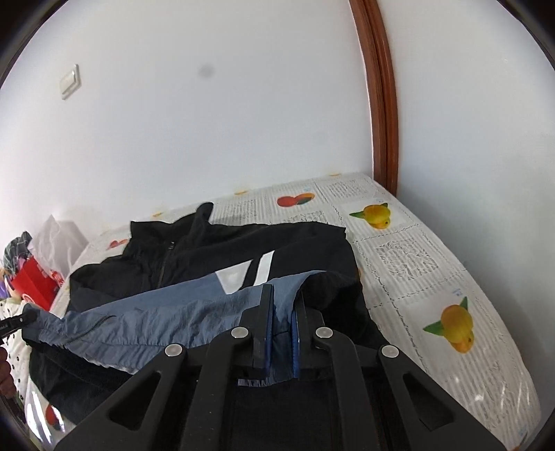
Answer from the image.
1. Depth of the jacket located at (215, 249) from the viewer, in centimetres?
32.4 cm
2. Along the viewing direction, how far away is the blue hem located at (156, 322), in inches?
7.5 in
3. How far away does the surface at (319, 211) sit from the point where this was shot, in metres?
0.397 m
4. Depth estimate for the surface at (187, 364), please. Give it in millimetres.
62 mm
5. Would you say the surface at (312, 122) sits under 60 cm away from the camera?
yes
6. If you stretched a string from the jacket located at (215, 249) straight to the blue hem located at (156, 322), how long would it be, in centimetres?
15.6 cm
